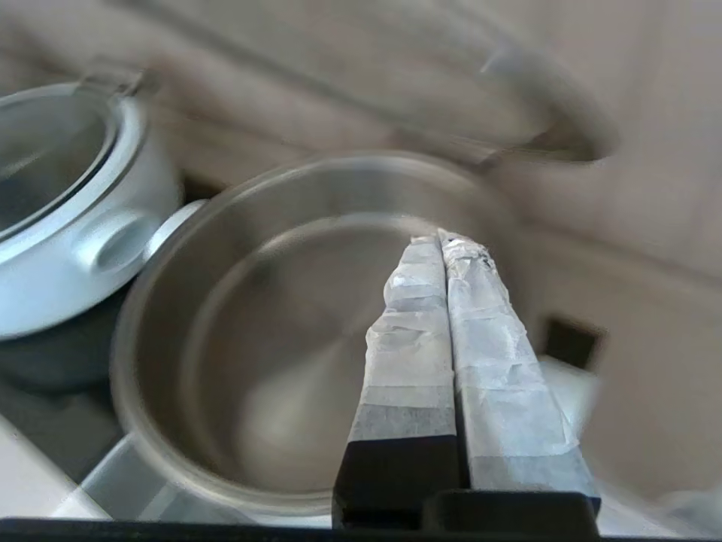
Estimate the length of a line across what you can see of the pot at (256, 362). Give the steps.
Physical span ~ 32.4 cm
Edge pixels: (167, 475), (422, 156)
Span in pixels = sqrt((422 - 167)**2 + (475 - 156)**2) = 408 px
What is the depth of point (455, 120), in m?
0.448
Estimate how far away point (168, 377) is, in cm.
39.6
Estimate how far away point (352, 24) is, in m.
0.435
